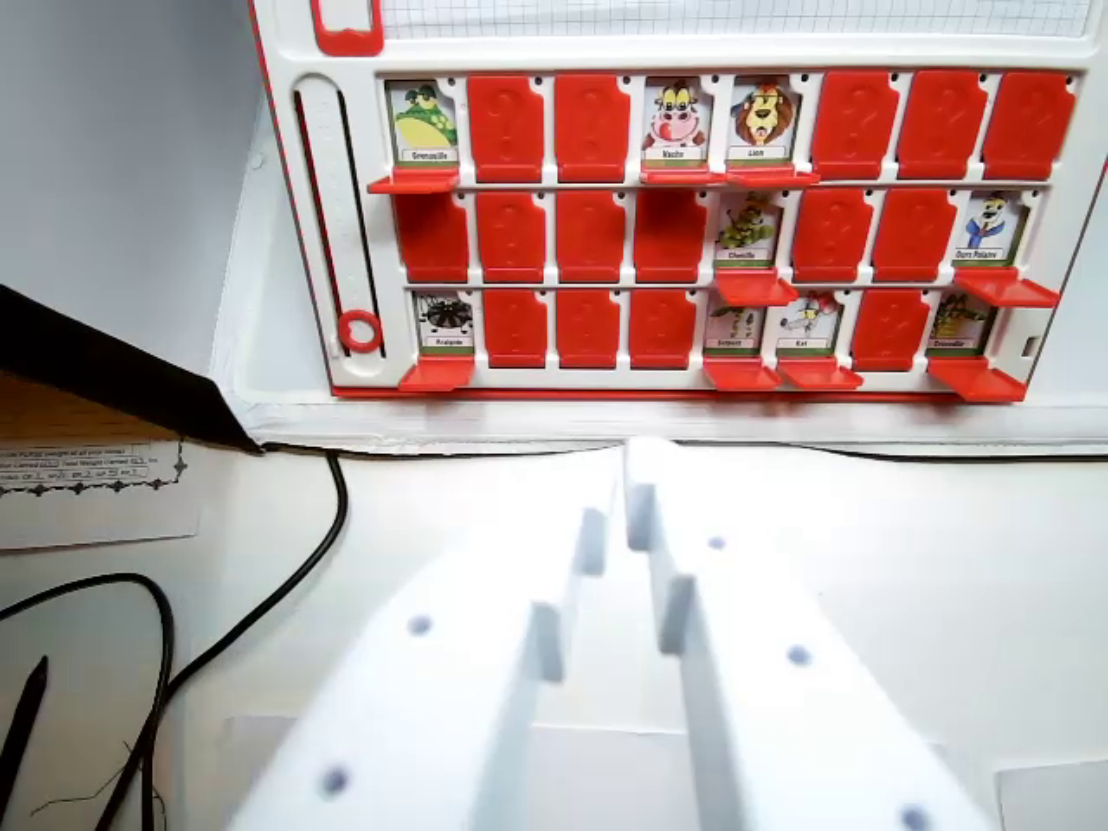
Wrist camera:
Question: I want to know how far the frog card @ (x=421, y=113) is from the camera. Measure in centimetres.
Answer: Maybe 22.7 centimetres.

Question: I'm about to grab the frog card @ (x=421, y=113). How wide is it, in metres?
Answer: That'd be about 0.025 metres.

